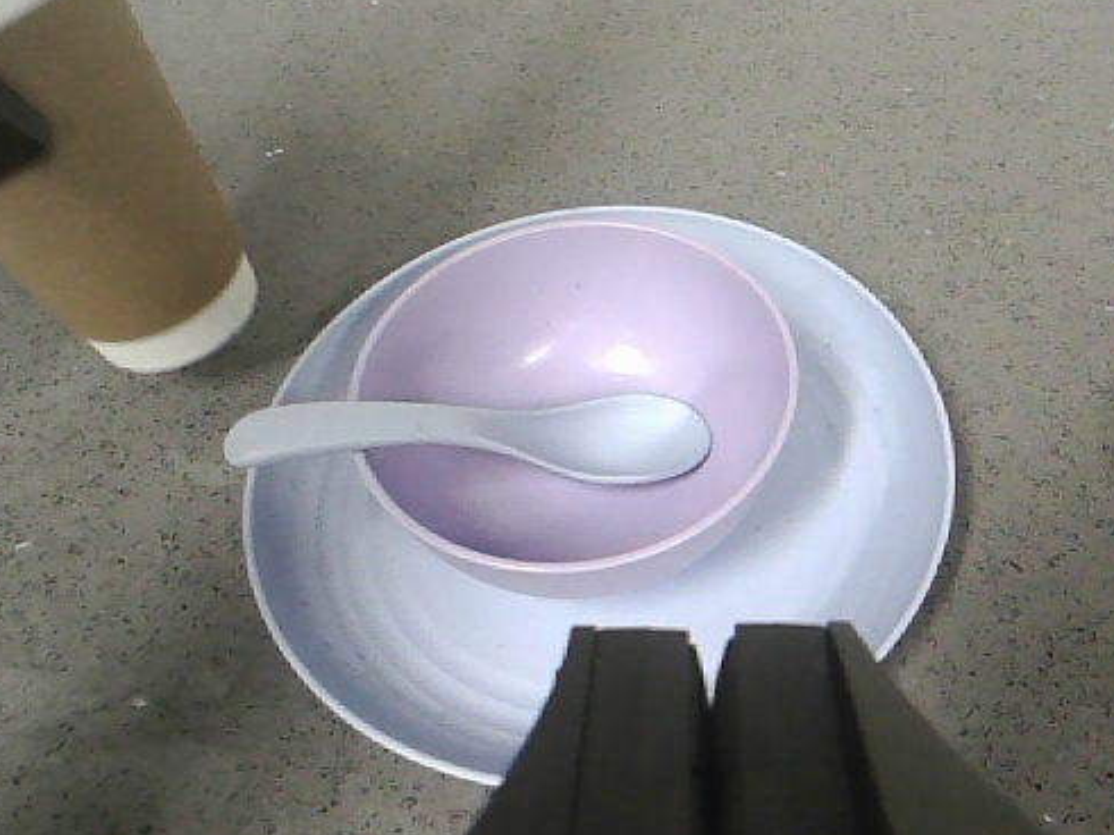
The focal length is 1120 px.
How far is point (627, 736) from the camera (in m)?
0.09
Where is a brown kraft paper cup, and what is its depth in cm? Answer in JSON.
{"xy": [98, 173], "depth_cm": 30.7}
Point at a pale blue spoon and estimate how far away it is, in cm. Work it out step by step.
Location: (473, 434)
Endpoints: (225, 440), (711, 440)
Apparent span = 711 - 225 = 486 px
Real span ~ 15.0 cm
Depth = focal length * real span / apparent span = 1120 * 15.0 / 486 = 34.6 cm
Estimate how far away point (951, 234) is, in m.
0.46
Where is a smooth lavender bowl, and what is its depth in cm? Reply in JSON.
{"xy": [554, 334], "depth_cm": 39.1}
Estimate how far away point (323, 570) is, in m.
0.35
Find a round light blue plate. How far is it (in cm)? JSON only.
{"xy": [870, 470], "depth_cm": 37.5}
